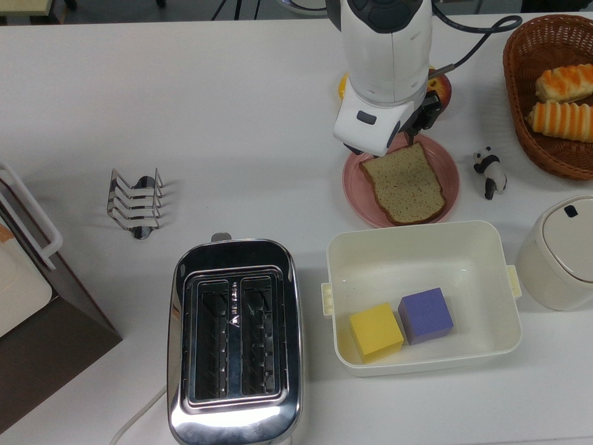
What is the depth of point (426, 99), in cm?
71.6
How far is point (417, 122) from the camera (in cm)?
76.4
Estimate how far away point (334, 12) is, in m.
0.54
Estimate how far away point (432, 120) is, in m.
0.74
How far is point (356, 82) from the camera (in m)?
0.58
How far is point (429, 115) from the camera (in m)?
0.73
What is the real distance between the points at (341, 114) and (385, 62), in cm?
11.1
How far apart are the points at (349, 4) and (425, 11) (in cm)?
6.5
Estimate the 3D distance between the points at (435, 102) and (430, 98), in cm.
0.8
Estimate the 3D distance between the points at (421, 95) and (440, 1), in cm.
9.7
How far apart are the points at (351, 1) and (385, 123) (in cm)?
15.2
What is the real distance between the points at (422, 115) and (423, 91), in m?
0.16
